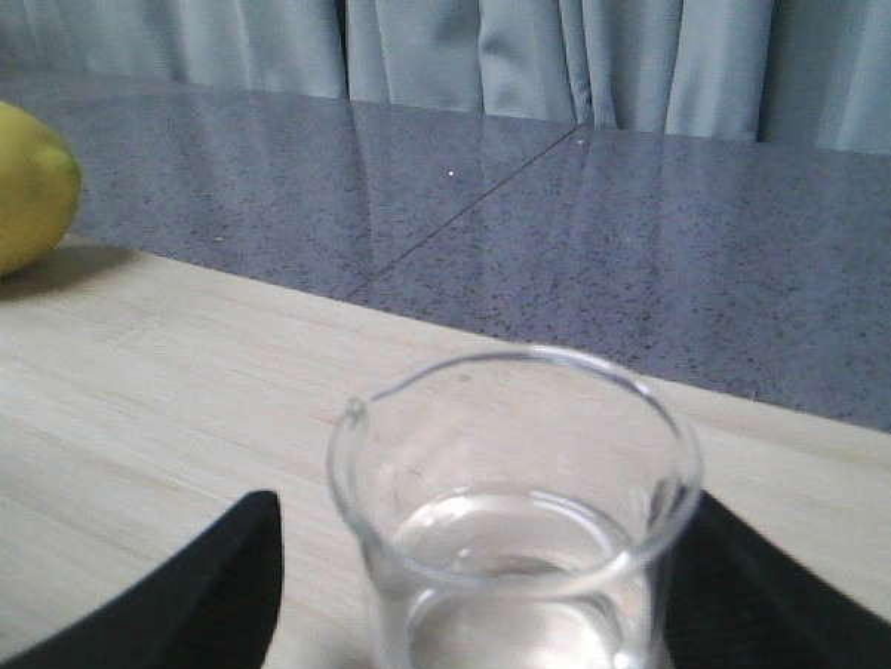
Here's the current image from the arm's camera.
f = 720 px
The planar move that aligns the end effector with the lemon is 5.9 inches to the left and 1.4 inches up.
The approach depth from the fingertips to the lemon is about 6.3 inches.
